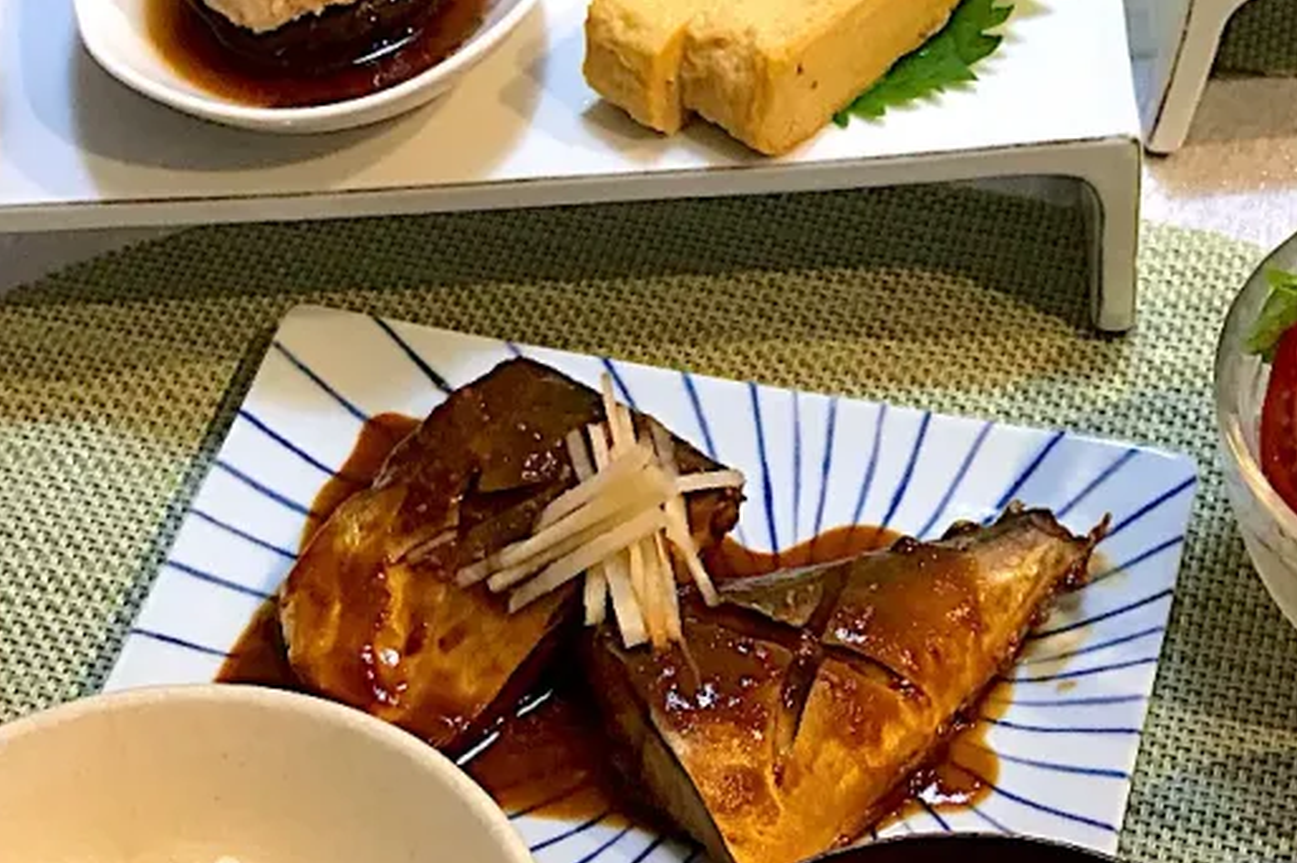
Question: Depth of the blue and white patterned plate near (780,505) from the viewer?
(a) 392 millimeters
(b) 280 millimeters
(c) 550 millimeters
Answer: (c)

